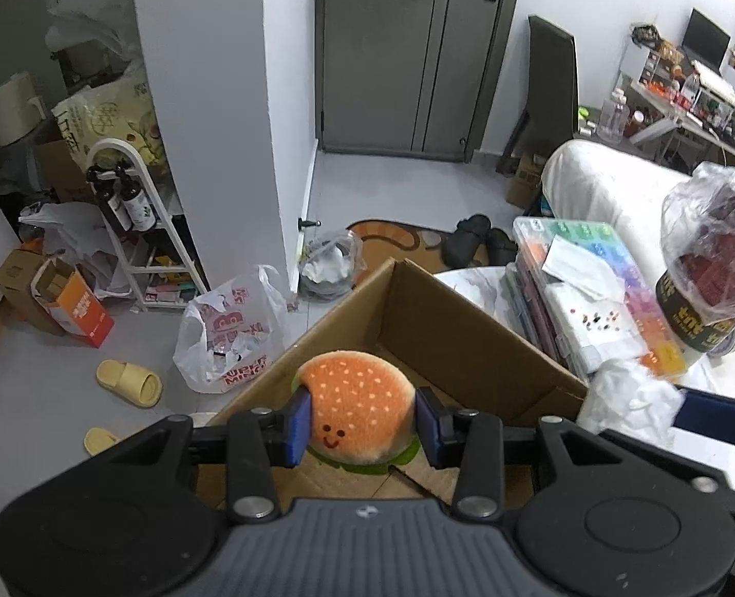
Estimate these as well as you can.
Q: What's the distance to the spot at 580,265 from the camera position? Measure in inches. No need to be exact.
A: Estimated at 12 in.
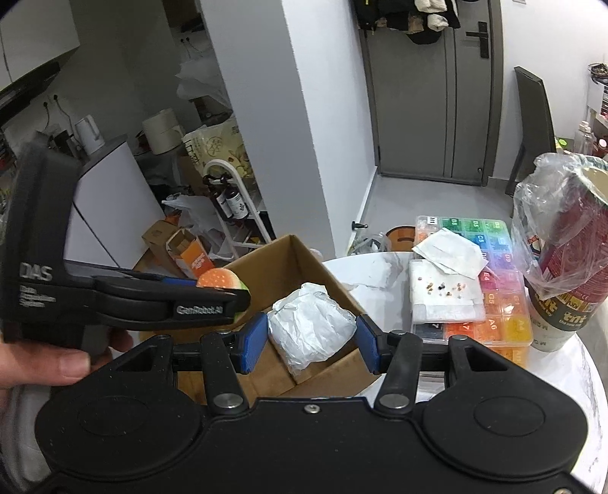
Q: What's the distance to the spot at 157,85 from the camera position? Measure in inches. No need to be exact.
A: Estimated at 62 in.
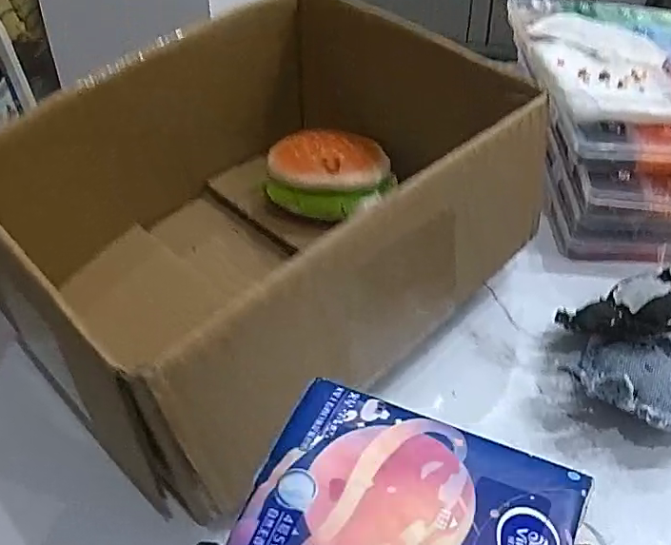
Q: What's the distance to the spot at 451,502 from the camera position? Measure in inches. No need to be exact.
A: Estimated at 6 in.
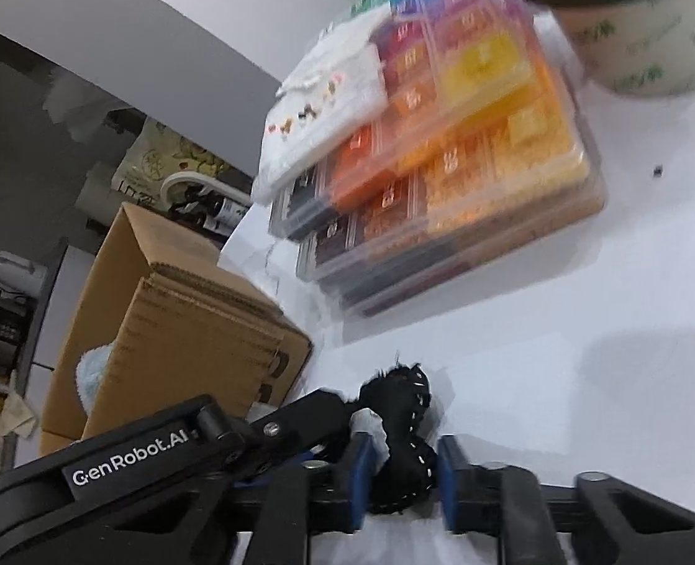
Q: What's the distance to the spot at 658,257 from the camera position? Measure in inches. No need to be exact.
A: Estimated at 5 in.
